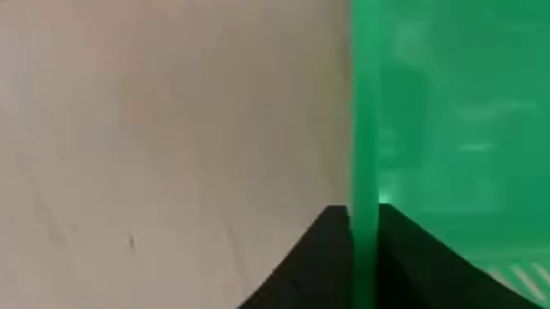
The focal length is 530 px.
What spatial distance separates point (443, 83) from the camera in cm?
14.1

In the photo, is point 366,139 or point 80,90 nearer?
point 366,139

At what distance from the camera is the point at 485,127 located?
14.5cm

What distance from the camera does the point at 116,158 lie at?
151mm

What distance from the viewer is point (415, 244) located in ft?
0.275

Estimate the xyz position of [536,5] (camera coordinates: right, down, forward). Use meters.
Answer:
(0.070, -0.040, 0.136)

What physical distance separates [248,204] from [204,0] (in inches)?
2.31

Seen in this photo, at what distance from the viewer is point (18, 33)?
0.140 m

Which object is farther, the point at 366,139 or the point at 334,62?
the point at 334,62

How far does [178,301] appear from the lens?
0.165 m

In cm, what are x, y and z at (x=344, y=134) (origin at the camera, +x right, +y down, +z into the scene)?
(2.0, -0.6, 15.0)

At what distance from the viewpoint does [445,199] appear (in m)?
0.150

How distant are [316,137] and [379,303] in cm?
6.9

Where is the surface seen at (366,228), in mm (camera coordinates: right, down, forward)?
(16, 13, 90)

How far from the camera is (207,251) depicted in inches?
6.30

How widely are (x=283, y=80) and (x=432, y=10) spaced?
0.144 ft

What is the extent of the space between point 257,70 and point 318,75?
0.017 metres

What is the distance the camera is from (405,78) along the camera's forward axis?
0.459ft

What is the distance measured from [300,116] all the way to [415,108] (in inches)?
1.26
